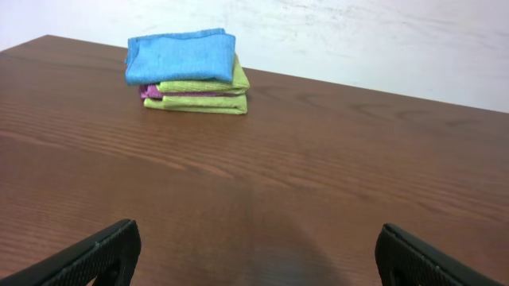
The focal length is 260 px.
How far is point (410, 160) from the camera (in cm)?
40.2
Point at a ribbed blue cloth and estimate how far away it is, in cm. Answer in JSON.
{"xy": [183, 56], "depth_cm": 40.6}
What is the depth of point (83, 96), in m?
0.42
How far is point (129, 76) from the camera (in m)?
0.38
